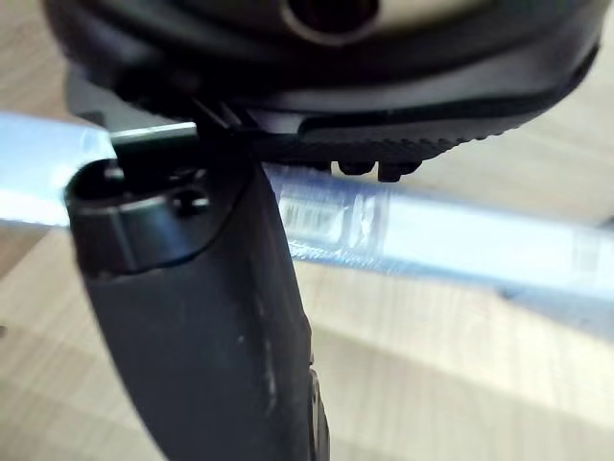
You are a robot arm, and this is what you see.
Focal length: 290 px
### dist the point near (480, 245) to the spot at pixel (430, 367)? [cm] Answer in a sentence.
A straight line from the point near (480, 245) to the spot at pixel (430, 367) would be 25.2 cm long.

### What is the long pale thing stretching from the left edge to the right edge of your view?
It is a long, shiny, bluish-white item that looks like clear plastic packaging with a label on it.

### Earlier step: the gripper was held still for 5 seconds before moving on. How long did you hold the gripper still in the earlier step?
I held the gripper still for 5 seconds.

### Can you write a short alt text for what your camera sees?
Black gripper parts are seen close up over a long, shiny plastic-looking item on a pale wood-grain surface.

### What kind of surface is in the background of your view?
A light wood-grain surface

